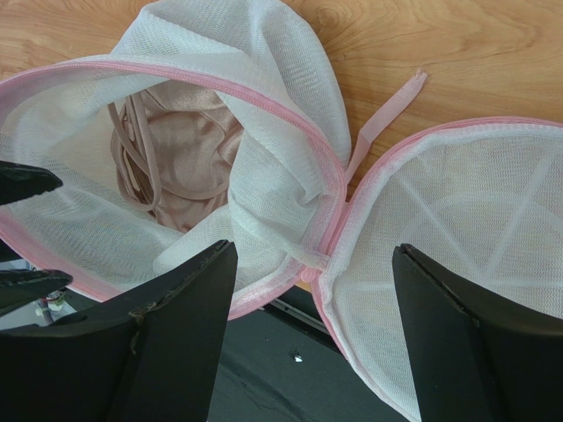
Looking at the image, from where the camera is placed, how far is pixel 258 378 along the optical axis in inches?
10.84

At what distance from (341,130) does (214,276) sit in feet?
0.327

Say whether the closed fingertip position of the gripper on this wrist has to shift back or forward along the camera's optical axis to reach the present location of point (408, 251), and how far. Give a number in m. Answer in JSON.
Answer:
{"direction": "back", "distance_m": 0.019}

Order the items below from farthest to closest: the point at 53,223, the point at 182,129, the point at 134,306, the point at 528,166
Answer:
1. the point at 182,129
2. the point at 53,223
3. the point at 528,166
4. the point at 134,306

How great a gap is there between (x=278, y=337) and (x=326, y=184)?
134mm

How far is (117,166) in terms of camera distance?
0.253 metres

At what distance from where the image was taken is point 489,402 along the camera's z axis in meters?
0.065

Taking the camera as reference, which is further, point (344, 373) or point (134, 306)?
point (344, 373)

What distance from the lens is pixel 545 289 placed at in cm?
16.4

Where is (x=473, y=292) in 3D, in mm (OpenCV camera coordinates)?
(48, 20, 90)

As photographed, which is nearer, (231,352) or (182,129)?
(182,129)

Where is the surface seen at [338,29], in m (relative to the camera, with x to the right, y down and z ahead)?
(0.033, -0.105, 0.214)

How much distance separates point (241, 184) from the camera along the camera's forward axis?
17.5 cm

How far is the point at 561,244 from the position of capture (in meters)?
0.159

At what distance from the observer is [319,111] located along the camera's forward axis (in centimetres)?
18.4

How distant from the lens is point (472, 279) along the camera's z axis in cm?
18.2

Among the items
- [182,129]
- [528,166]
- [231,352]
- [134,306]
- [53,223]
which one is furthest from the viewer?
[231,352]

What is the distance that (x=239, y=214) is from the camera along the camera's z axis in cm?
17.6

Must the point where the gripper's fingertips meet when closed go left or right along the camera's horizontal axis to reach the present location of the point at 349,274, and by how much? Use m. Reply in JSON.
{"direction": "right", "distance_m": 0.024}

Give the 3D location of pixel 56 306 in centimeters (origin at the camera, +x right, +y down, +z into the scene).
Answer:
(-25.2, 10.8, 44.8)

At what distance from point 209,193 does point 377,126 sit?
0.374 feet

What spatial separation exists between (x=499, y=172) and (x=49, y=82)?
0.685 feet

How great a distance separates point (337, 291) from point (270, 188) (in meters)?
0.069

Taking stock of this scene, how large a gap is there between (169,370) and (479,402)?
0.220ft

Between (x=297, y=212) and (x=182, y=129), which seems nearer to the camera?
(x=297, y=212)

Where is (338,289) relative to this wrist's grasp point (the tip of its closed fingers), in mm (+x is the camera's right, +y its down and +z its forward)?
(18, 25, 51)

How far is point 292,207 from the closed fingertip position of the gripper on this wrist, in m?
0.034
